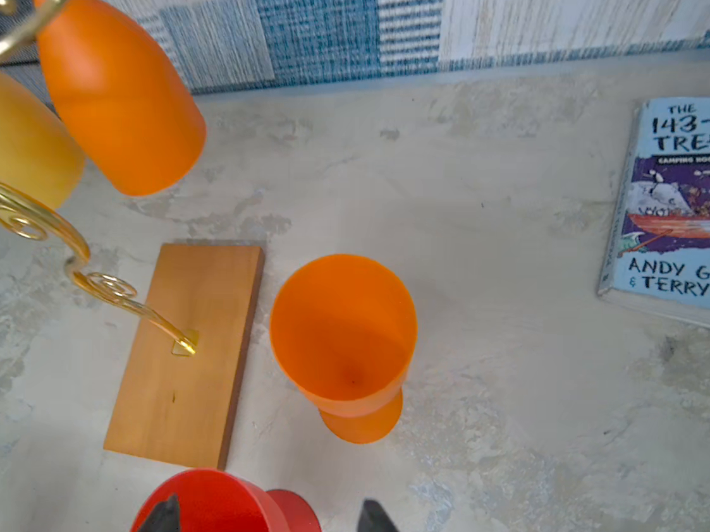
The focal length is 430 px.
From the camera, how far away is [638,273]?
39.7cm

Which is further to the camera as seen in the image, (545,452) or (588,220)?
(588,220)

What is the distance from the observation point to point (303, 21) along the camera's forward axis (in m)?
0.53

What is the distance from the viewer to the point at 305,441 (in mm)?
374

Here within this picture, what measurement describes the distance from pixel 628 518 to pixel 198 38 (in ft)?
2.08

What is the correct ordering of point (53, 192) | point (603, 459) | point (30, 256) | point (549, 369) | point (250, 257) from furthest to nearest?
point (30, 256), point (250, 257), point (549, 369), point (603, 459), point (53, 192)

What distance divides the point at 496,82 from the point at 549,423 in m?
0.34

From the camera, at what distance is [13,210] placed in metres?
0.19

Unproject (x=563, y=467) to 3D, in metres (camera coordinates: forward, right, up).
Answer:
(0.358, 0.153, -0.145)

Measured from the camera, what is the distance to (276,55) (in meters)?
0.57

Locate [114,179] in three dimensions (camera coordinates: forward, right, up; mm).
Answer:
(259, -159, 54)

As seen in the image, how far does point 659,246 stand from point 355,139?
29.5 cm

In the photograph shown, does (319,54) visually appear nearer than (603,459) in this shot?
No

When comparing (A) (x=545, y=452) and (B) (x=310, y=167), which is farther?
(B) (x=310, y=167)

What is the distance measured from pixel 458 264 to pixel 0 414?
0.51 m

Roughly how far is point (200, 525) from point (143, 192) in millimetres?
207

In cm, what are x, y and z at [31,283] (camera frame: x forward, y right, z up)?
(47.4, -41.4, -2.0)

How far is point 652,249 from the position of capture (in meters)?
0.41

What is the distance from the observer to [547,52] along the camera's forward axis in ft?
1.81

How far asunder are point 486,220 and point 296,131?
0.24 metres

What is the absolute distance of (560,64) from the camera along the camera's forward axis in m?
0.55

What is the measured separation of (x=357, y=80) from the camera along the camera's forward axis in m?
0.57

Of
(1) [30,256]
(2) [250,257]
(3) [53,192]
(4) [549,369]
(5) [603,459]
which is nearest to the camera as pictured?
(3) [53,192]
